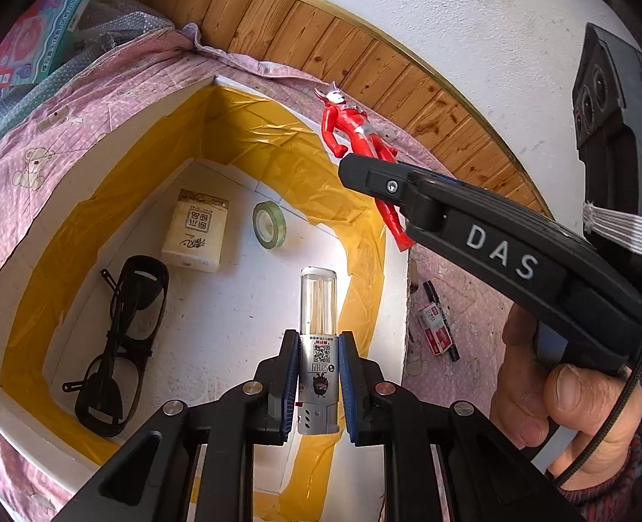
Compared with the spot at column 484, row 177, is the spot at column 392, row 287 farther from the camera? nope
Compute the depth of the spot at column 192, row 213 in camera coordinates. A rough figure will do. 22 cm from the camera.
Distance from camera: which is greater, the spot at column 167, row 111 or the spot at column 377, row 479? I'd go with the spot at column 167, row 111.
I'd like the distance from the camera to the spot at column 301, row 51. A rough figure will do. It's roughly 43 cm from the lens.
Could you work out the distance between the spot at column 484, row 177 and the spot at column 301, row 51? A rough figure will do. I get 57 cm.
How far back from the lens is the spot at column 159, row 86? A rough figure will do. Roughly 29 cm.
